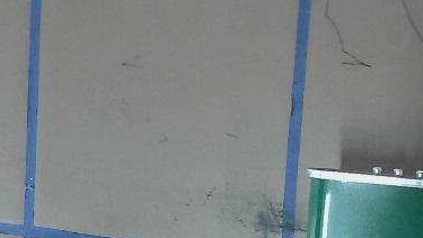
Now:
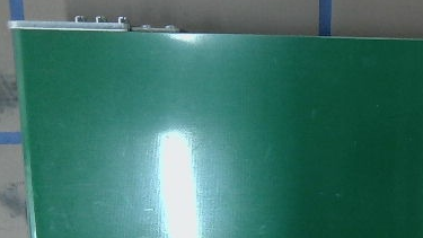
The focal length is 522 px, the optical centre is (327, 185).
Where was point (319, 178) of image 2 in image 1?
out of view
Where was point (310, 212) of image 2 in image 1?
out of view
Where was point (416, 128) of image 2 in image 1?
out of view
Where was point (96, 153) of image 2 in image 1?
out of view
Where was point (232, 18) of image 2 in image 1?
out of view
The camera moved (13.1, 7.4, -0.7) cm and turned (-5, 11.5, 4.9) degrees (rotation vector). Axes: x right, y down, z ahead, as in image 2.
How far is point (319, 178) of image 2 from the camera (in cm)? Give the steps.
Match in image 1: out of view, so can't triangulate
Depth by eye: about 37.7 cm
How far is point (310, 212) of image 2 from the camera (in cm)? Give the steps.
Match in image 1: out of view, so can't triangulate
Depth by eye: about 38.0 cm
